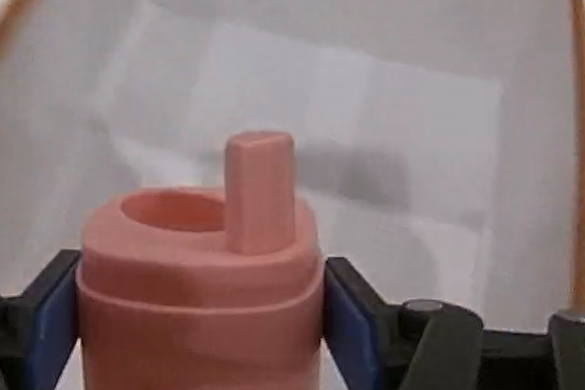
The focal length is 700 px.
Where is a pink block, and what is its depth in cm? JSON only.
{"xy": [198, 287], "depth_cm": 11.2}
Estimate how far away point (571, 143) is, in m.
0.219
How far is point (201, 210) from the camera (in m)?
0.133
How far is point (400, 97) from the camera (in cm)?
35.1
